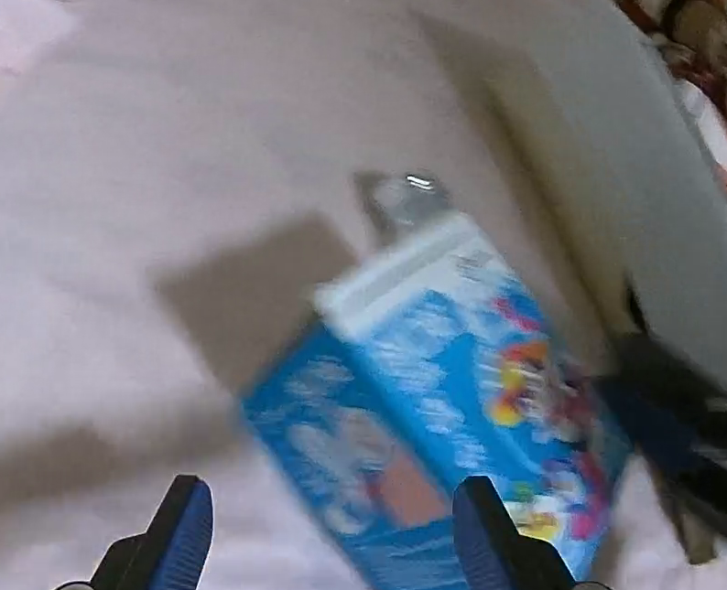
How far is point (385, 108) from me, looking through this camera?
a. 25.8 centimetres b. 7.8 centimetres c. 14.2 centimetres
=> a.
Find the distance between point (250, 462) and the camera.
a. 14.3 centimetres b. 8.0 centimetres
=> a.
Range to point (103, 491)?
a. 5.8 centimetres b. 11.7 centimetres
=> b.
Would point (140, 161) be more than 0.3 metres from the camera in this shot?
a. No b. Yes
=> a.
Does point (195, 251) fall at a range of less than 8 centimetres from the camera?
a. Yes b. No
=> b.
